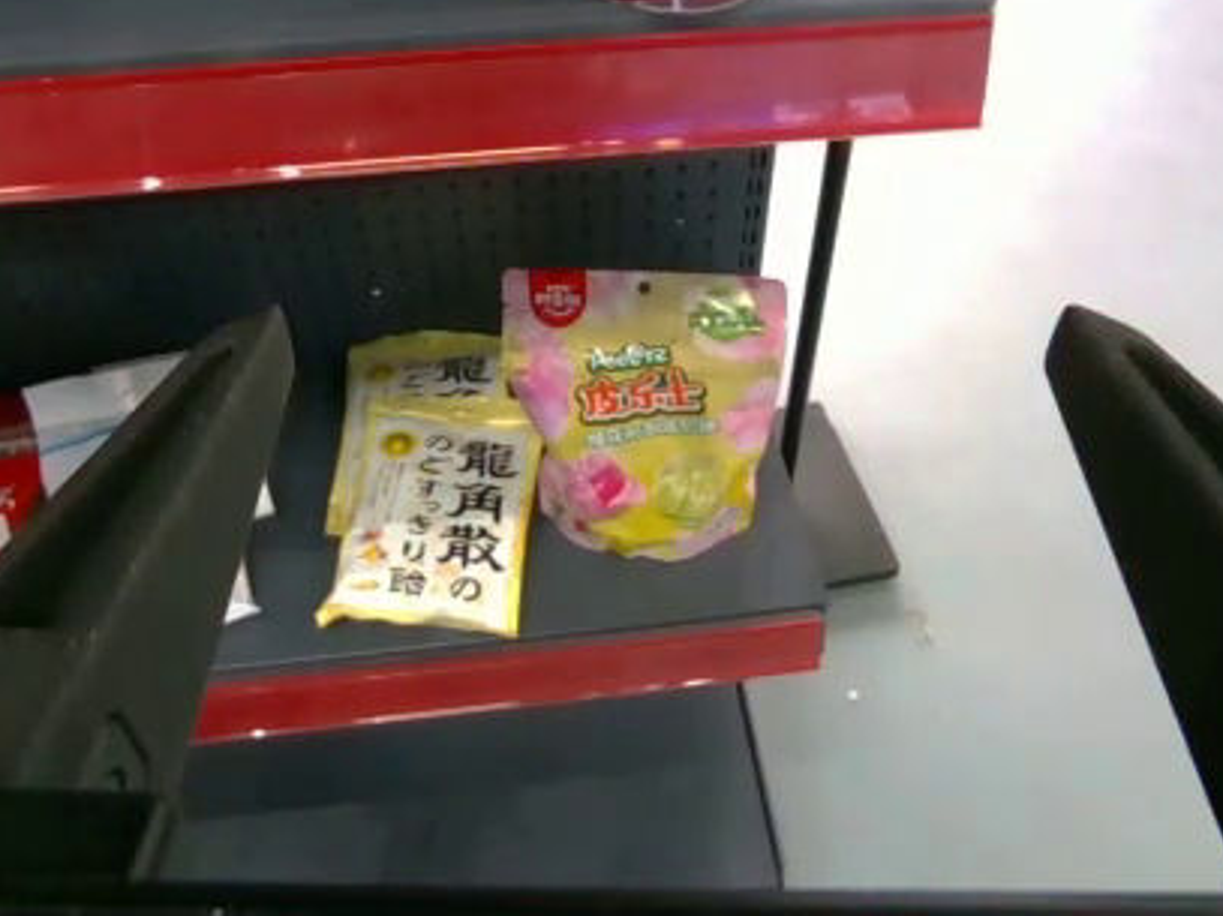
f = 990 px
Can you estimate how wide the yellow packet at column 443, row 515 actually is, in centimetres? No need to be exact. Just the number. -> 12
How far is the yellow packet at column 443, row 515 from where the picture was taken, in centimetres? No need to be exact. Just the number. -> 69
